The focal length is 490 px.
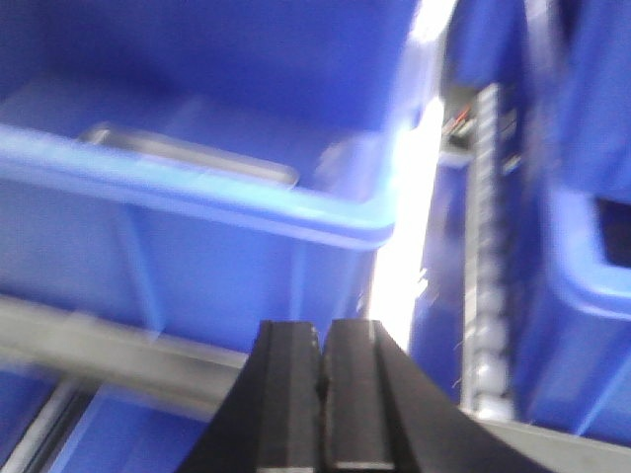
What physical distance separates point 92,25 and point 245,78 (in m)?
0.18

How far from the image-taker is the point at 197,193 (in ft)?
0.79

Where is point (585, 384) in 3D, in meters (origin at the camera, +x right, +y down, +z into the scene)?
(0.159, 0.088, 0.294)

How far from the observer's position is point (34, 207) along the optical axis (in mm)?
287

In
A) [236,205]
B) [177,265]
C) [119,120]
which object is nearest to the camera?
[236,205]

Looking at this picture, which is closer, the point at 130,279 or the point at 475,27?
the point at 130,279

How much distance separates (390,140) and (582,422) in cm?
21.3

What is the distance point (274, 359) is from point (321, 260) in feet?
0.57

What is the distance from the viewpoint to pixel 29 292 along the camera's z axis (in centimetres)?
36.8

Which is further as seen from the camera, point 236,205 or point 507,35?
point 507,35

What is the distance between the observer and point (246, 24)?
512 mm

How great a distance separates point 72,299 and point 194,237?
0.14 m

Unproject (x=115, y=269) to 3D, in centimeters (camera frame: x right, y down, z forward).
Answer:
(-13.0, 2.1, 31.9)

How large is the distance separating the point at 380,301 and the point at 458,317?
113 millimetres

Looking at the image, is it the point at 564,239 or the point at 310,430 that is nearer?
the point at 310,430

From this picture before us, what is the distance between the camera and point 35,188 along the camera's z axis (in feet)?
0.89

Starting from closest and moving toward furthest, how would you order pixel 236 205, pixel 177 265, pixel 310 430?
1. pixel 310 430
2. pixel 236 205
3. pixel 177 265

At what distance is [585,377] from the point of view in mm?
291

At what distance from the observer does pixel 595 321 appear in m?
0.26

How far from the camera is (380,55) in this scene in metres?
0.50

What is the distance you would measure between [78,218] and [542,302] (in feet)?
0.93

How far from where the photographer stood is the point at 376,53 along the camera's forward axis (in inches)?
19.76

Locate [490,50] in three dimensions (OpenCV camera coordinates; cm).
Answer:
(22.6, -24.1, 63.1)
